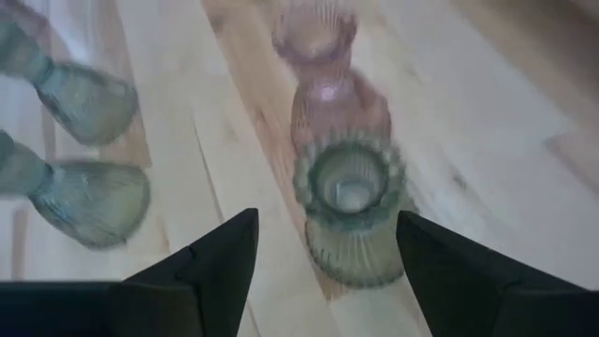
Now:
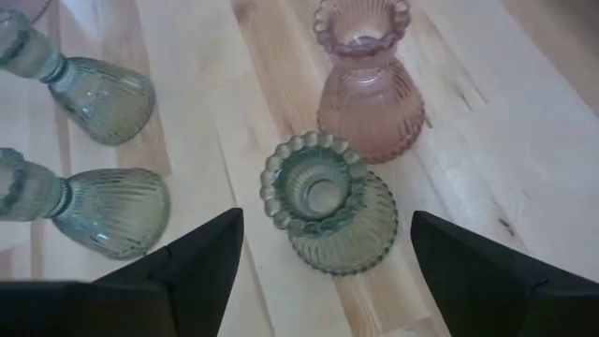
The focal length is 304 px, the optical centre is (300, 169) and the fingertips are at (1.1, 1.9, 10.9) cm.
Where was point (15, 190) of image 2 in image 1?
out of view
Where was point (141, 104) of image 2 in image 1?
[125, 108]
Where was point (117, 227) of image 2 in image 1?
[96, 215]
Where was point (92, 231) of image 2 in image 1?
[71, 219]
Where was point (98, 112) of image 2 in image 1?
[84, 114]
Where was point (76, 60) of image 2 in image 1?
[63, 66]
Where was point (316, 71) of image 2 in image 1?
[287, 72]
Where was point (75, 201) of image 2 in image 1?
[56, 188]
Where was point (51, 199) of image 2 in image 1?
[32, 180]
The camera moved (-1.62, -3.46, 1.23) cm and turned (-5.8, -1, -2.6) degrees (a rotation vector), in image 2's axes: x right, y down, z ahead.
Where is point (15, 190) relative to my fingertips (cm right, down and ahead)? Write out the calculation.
Match in image 1: out of view, so can't triangulate
Estimated depth ≈ 15.2 cm
Right of the camera ≈ -14.4 cm
Down from the camera ≈ 1.1 cm
Offset = (right, down, depth) − fingertips = (-14.4, 1.1, 15.2) − (1.1, 1.9, 10.9) = (-15.5, -0.8, 4.3) cm
Is that point where the fingertips would close? no
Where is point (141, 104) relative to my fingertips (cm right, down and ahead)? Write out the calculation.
Match in image 1: (125, 108)
Lens distortion: small
Without the rotation = (125, 108) rotated by (5.8, 1, 2.6) degrees = (131, 68)
Parallax in y = 68 − 104 = -36 px
Pixels from centre = 68 − 169 = -101 px
Depth = (focal length × move down − pixels from centre × move ahead) / parallax = (304 × (-3.46) − (-101) × 1.23) / (-36) = (-1051.84 − (-124.23)) / (-36) = -927.61 / (-36) = 25.8 cm
Right of the camera = (x − centre x) × depth / focal length = (141 − 300) × 25.8 / 304 = -13.5 cm
Down from the camera = (y − centre y) × depth / focal length = (104 − 169) × 25.8 / 304 = -5.5 cm
Offset = (right, down, depth) − fingertips = (-13.5, -5.5, 25.8) − (1.1, 1.9, 10.9) = (-14.6, -7.4, 14.9) cm
Is that point where the fingertips would close? no
